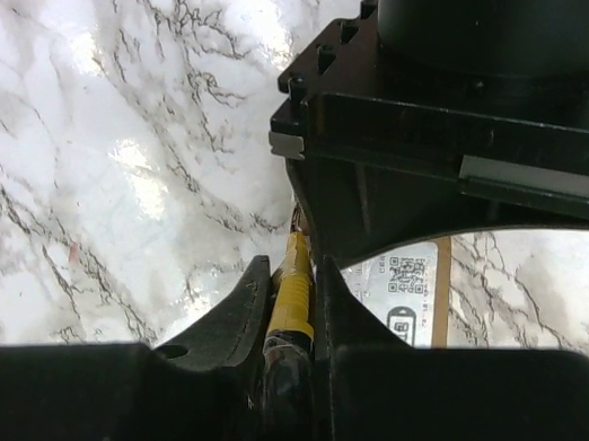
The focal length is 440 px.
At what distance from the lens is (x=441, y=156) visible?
4.02 inches

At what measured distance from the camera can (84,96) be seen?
0.260 m

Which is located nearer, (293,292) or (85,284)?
(293,292)

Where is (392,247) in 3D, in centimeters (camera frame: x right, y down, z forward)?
(3.6, 1.0, 16.1)

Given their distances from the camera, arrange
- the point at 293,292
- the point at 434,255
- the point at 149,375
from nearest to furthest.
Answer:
the point at 149,375 < the point at 293,292 < the point at 434,255

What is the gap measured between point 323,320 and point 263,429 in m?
0.024

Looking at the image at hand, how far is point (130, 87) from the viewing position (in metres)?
0.260

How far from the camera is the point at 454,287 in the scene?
0.273 meters

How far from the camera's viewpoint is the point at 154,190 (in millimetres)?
265

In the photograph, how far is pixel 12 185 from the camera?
264 mm

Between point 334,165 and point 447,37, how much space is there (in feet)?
0.180

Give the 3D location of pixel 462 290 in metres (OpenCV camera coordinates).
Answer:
(0.105, 0.044, 0.273)

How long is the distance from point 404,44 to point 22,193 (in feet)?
0.815

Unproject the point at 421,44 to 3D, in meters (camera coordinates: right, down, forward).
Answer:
(0.028, -0.039, 0.096)

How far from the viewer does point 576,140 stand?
0.083 meters

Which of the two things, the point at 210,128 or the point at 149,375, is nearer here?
the point at 149,375

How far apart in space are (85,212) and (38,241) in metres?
0.032

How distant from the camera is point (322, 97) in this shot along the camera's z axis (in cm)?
9.8

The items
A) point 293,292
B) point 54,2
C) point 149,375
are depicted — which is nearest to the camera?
point 149,375

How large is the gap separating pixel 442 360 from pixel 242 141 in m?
0.240

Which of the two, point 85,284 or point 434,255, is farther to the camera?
point 85,284

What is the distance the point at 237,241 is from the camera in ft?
0.881

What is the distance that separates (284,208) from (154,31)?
0.128 meters
